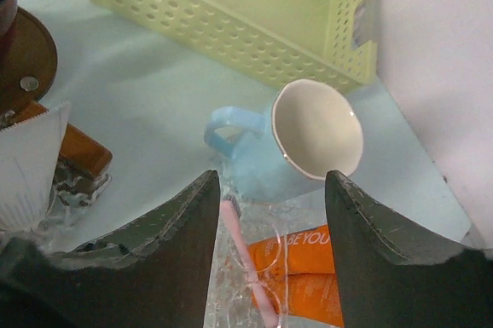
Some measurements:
The hand is nearer to either the pale blue handle or the pale pink toothbrush, and that one is the pale blue handle.
The light blue mug sits 18 cm from the gripper's fingertips.
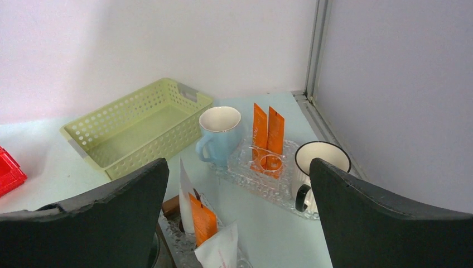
The light blue mug at (225, 136) sits 30 cm from the gripper's fingertips.
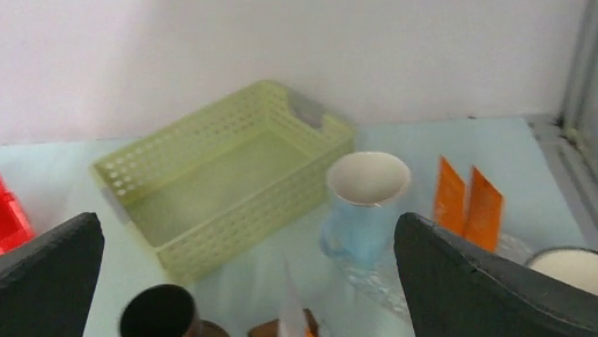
The brown mug at (160, 324) sits 33 cm from the gripper's fingertips.
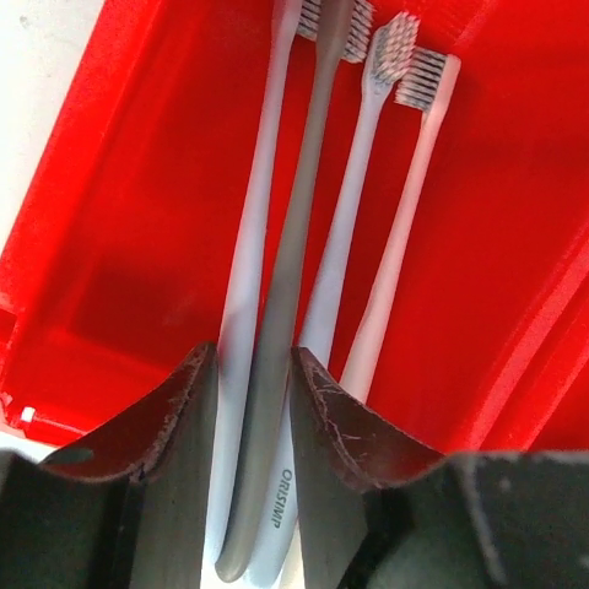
The slim white toothbrush at (427, 85) sits 10 cm from the gripper's fingertips.
